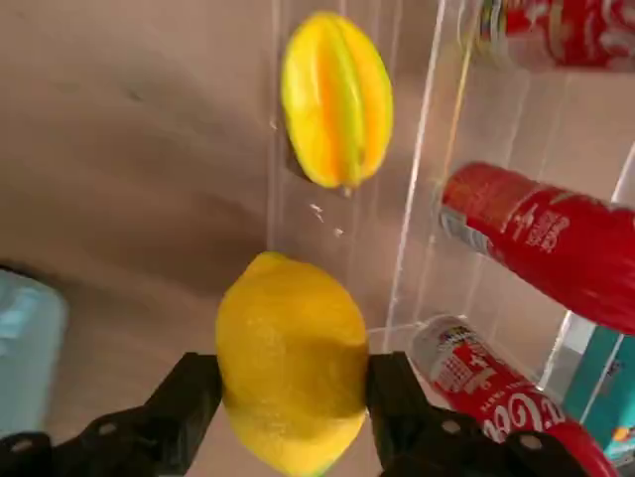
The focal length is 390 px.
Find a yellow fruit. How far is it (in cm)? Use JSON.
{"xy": [335, 83], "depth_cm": 21.6}
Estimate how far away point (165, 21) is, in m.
0.228
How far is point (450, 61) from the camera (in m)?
0.299
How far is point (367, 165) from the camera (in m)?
0.250
